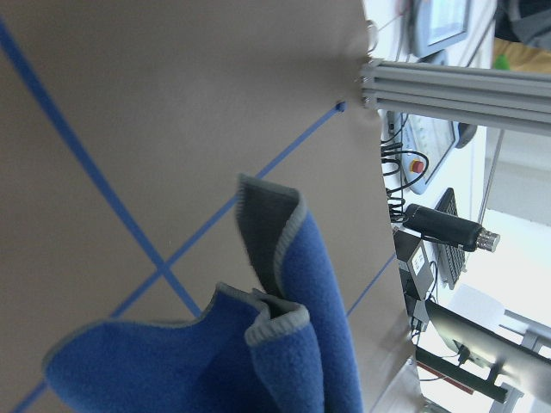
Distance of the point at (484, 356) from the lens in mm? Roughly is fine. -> Approx. 1040 mm.
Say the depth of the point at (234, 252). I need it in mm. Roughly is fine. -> Approx. 512 mm.
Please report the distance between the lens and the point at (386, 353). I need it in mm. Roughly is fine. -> Approx. 989 mm.
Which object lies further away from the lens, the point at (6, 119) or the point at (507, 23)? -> The point at (507, 23).
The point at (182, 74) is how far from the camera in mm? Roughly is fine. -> Approx. 387 mm.
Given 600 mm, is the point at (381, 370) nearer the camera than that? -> Nope.
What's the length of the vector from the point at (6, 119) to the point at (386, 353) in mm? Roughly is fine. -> Approx. 939 mm.
